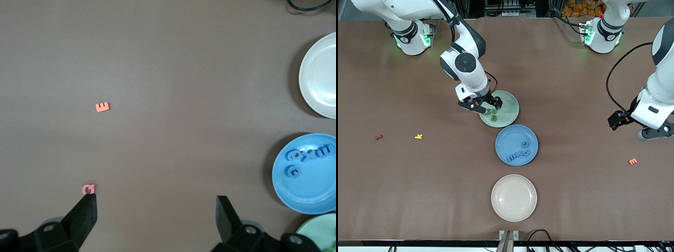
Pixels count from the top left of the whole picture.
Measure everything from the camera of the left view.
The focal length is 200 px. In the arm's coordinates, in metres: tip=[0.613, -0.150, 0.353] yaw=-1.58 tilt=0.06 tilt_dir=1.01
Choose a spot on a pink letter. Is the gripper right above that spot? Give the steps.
Pink letter: pixel (88, 188)
Spot straight below the gripper: (173, 144)
Error right in the image ≈ -0.228 m
Error up in the image ≈ -0.114 m
Image right, in the arm's axes = (cos(yaw), sin(yaw)) = (cos(-1.58), sin(-1.58)) = (-0.009, -1.000)
Image up, in the arm's axes = (-sin(yaw), cos(yaw)) = (1.000, -0.009)
Move = error right × image right + error up × image up = -0.228 × (-0.009, -1.000) + (-0.114) × (1.000, -0.009) = (-0.112, 0.229) m
New position = tip + move = (0.613, -0.150) + (-0.112, 0.229) = (0.501, 0.079) m
Length of the move = √((-0.112)² + 0.229²) = 0.255 m
Lined up (within 0.02 m)? 0.255 ≥ 0.02, so no
